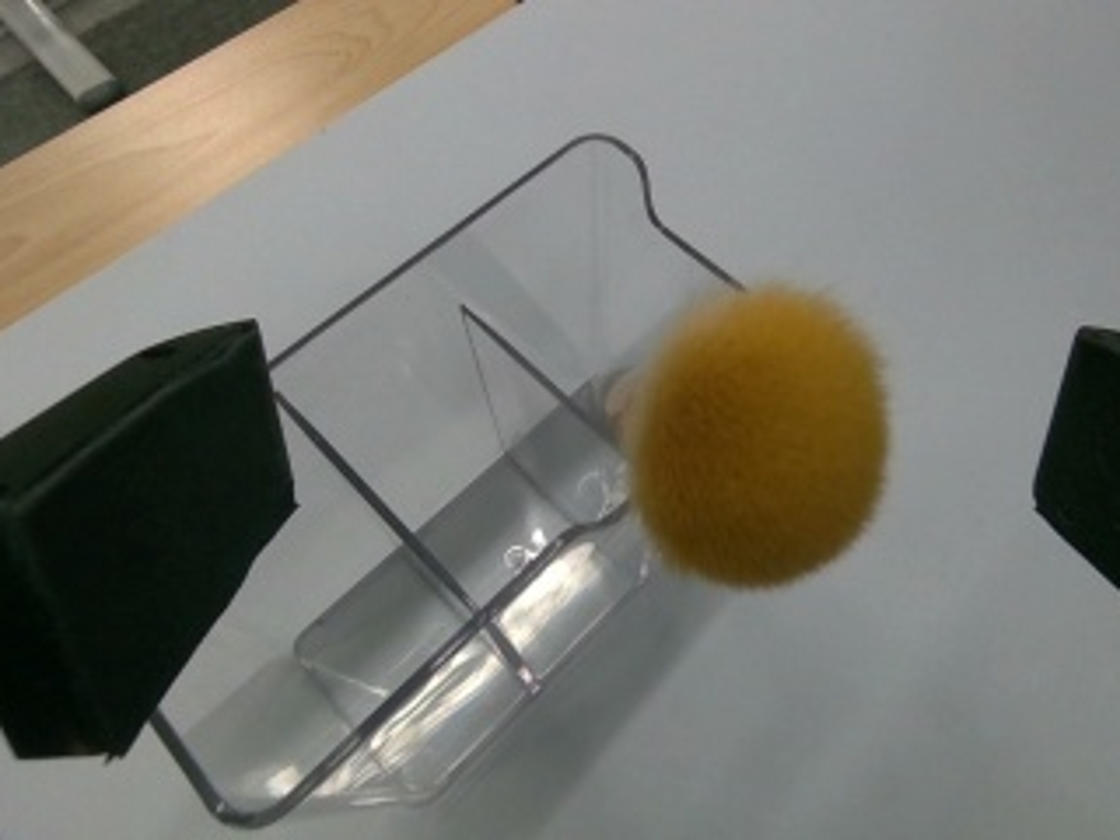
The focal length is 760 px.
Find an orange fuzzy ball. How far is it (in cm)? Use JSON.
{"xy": [757, 418], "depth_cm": 7.1}
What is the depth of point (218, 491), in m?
0.076
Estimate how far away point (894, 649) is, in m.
0.211
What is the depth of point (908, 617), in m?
0.215
